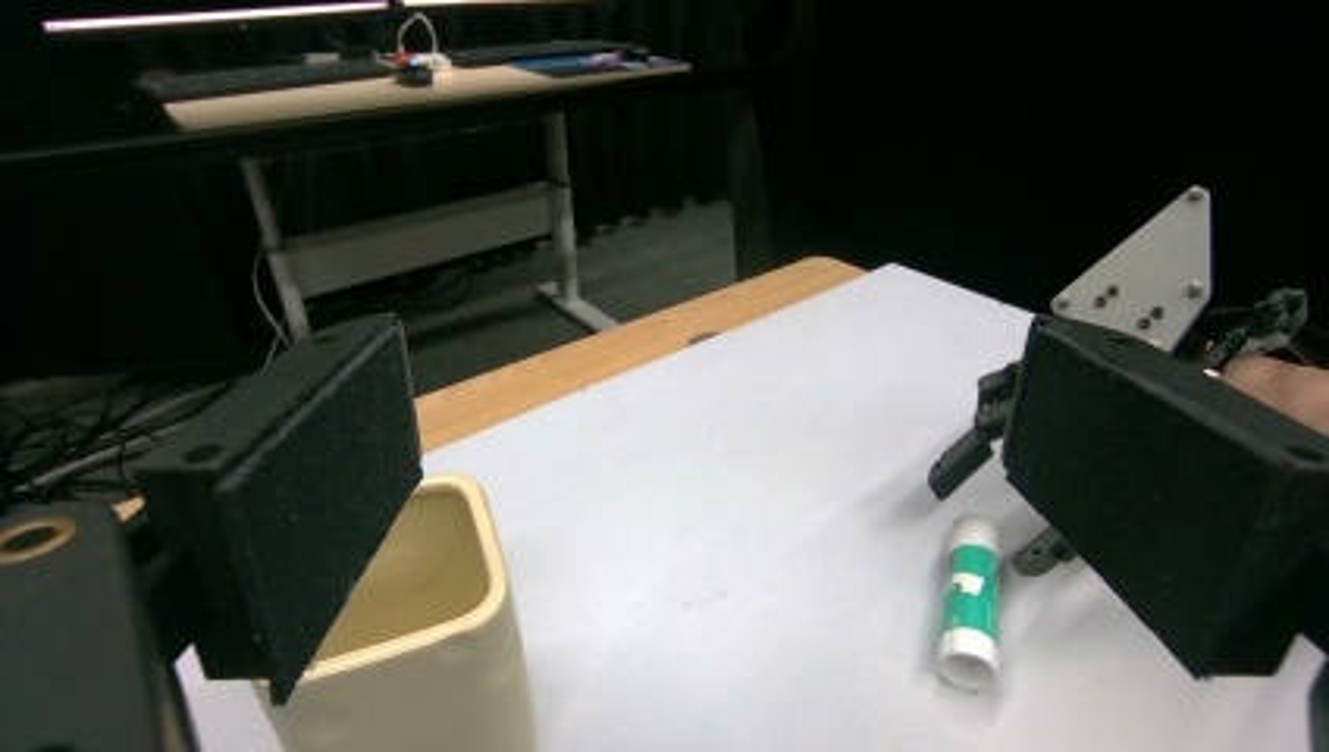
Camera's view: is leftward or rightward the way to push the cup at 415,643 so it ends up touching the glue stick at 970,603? rightward
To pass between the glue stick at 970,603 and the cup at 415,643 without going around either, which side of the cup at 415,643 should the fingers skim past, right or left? right
